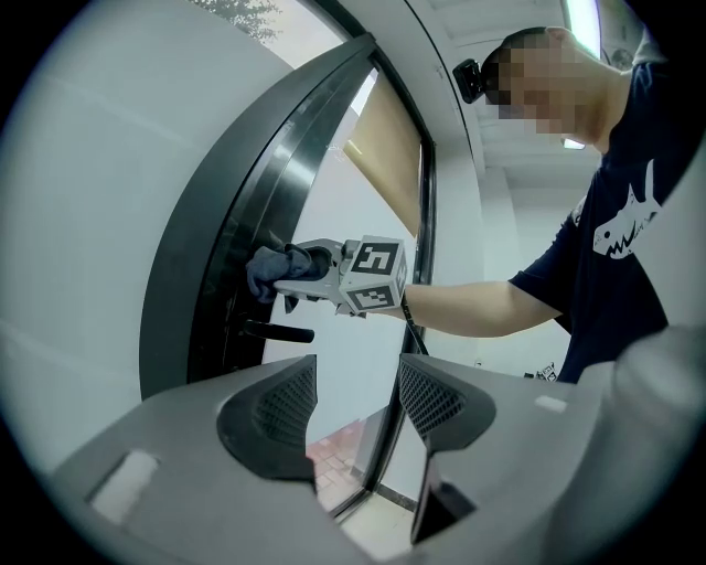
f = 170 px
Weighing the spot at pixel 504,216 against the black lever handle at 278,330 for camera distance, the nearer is the black lever handle at 278,330.
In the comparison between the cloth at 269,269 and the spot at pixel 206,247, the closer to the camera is the spot at pixel 206,247.
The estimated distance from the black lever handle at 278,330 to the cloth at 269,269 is 91 mm.
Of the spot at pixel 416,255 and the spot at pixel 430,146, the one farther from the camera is the spot at pixel 430,146.
